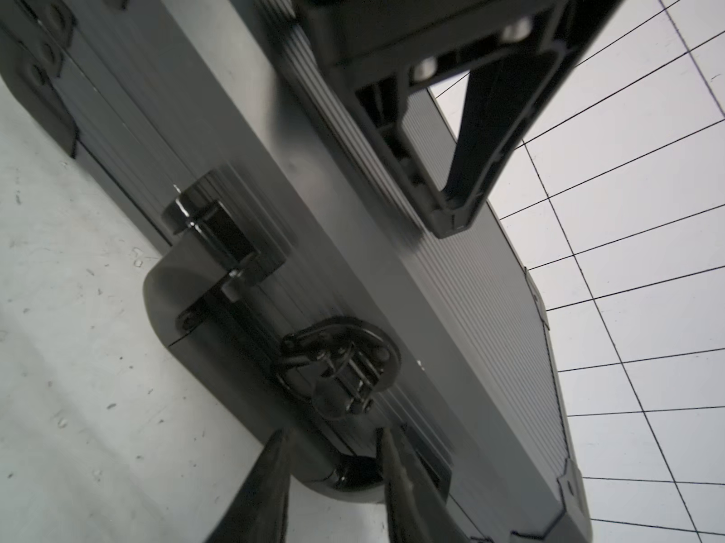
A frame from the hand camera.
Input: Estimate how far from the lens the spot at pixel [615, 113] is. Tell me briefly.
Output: Along the camera's viewing axis, the spot at pixel [615, 113] is 39.9 centimetres out.
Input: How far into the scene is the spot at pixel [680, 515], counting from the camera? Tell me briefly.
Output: The depth of the spot at pixel [680, 515] is 39.7 centimetres.
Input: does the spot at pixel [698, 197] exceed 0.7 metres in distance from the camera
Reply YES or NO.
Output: NO
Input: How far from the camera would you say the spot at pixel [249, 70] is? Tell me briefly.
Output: The range from the camera to the spot at pixel [249, 70] is 7.8 centimetres.
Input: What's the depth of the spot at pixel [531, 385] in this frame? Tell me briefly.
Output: Measured from the camera, the spot at pixel [531, 385] is 17.7 centimetres away.
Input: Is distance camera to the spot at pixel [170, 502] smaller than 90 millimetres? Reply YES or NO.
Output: NO
